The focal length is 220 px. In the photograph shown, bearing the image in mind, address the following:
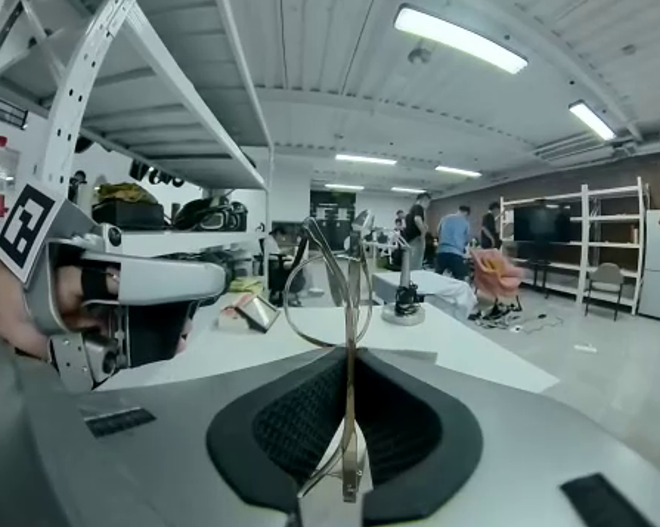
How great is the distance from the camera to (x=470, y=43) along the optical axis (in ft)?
3.208

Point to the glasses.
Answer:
(328, 285)

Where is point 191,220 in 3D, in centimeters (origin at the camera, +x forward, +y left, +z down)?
(128.3, 87.5, -24.8)

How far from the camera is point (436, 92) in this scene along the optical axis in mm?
2124

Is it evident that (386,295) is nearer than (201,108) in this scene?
No

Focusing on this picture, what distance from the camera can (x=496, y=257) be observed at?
290.7cm

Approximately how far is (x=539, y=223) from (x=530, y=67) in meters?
3.020

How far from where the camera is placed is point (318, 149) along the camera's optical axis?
426.6 cm

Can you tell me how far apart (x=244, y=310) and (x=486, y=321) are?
2.794 metres

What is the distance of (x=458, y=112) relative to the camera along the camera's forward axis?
8.135 feet

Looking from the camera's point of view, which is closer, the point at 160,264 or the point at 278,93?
the point at 160,264

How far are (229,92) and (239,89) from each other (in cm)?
7.7

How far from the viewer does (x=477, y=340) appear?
1.762 ft

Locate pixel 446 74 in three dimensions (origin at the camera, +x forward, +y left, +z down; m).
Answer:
(1.749, -1.268, -2.105)

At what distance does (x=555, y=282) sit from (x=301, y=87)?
5.308 meters

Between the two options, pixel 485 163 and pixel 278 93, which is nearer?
pixel 278 93

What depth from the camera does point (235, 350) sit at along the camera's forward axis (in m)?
0.529

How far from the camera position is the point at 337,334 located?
639 millimetres
